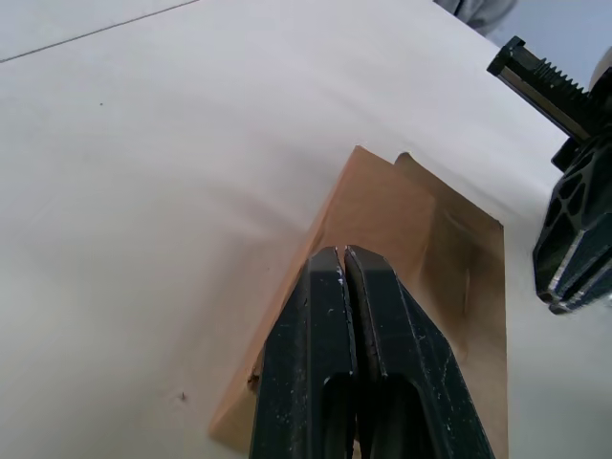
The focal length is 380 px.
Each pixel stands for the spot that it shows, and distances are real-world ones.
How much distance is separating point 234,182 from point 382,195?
8.1 cm

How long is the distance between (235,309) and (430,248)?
75 mm

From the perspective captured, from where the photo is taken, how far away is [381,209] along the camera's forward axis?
12.9cm

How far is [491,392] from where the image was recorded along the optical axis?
102 mm

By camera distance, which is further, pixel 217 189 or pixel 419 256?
pixel 217 189

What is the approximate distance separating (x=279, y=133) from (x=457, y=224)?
12.0cm

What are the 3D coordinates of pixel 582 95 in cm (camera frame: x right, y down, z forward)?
(10.9, -5.3, 14.6)

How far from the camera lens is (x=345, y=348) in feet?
0.198

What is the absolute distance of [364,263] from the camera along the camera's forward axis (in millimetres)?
77

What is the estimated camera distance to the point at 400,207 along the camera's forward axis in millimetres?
132

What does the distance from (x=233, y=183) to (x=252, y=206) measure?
1.5cm

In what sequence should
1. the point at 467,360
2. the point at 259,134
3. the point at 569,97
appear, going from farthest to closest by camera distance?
the point at 259,134 > the point at 569,97 > the point at 467,360

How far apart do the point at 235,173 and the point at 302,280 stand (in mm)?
124

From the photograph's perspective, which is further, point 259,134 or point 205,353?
point 259,134

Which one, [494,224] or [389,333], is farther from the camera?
[494,224]

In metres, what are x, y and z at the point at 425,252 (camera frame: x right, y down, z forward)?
(0.039, 0.008, 0.123)

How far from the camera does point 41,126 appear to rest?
0.536 feet

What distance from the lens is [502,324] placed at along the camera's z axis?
0.117 meters

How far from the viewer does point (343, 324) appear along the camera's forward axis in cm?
6.4

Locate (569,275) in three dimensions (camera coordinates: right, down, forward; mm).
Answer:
(71, 13, 100)

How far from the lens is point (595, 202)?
0.322ft

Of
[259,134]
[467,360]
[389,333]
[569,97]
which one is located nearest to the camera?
[389,333]

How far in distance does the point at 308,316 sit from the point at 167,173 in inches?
5.07
